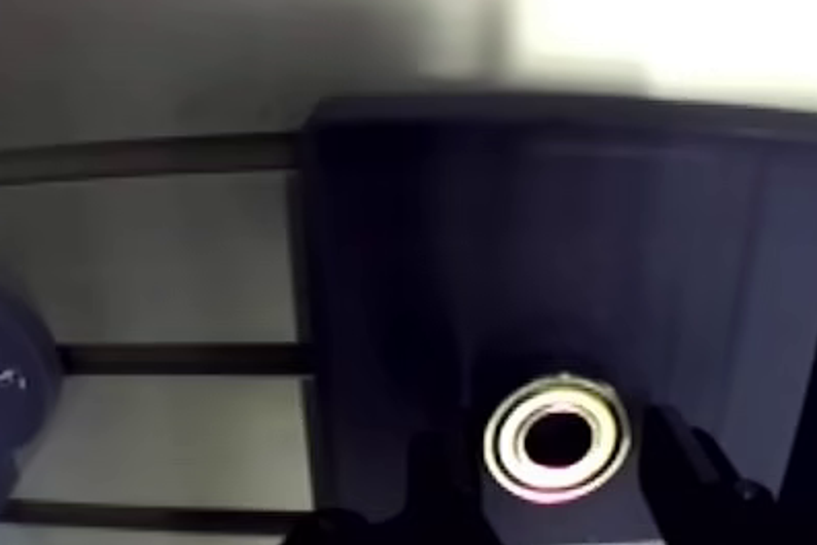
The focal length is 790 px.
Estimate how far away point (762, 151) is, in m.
0.157
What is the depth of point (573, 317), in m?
0.175
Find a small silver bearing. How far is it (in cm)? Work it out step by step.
Position in the image: (558, 439)
Edge pixels: (490, 472), (622, 406)
Apparent size = sqrt((622 - 490)**2 + (472 - 406)**2) = 148 px
Physical size ~ 3.4 cm
Distance = focal length * physical size / apparent size = 790 * 3.4 / 148 = 18.1 cm
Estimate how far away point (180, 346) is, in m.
0.189
